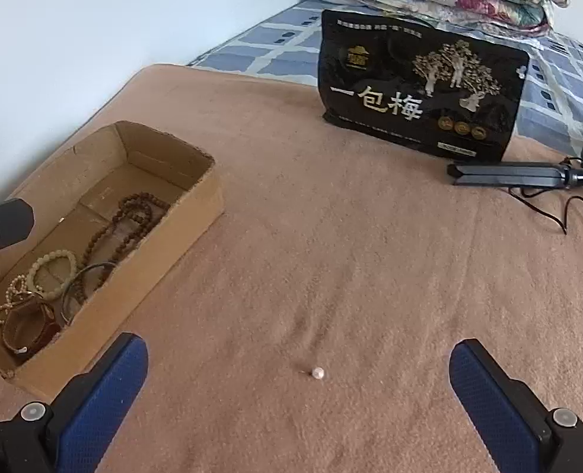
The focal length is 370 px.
what is distance of the watch near (25, 327) to the camera
Measure in millimetres. Tell me briefly.
About 263 mm.
The black printed bag near (422, 96) farther than the shallow cardboard box near (197, 198) by in millimetres? Tell me briefly.
65 mm.
Report the depth value at point (245, 397). Measure in millimetres. Tell me briefly.
Looks like 240 mm.
Give me the difference in range between point (182, 299) and point (209, 366), the first being farther. Measure in millimetres. Tell me briefly.
Estimated 39 mm.
Which is at a greater distance from the camera, point (429, 428) or point (334, 348)? Answer in a sentence.
It's point (334, 348).
Taking depth into account, what's the distance between the watch near (25, 327) and the shallow cardboard box near (197, 198) in millimetres? Tell me briefly.
Straight line: 206 mm.
How far away from the viewer does point (221, 79) sit in millimetres? Tell me briefly.
Roughly 541 mm.
What's the depth to point (163, 340) in millimetres? Tell me briefly.
Looks like 270 mm.
